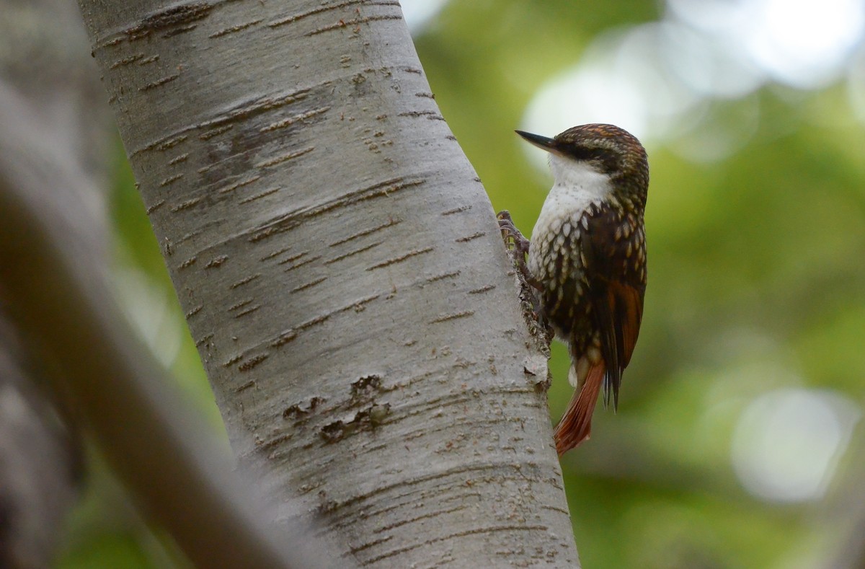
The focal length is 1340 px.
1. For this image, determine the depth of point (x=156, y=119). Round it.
14 inches
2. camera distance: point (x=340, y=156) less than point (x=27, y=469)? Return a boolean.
true
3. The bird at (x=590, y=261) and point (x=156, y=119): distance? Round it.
9 inches
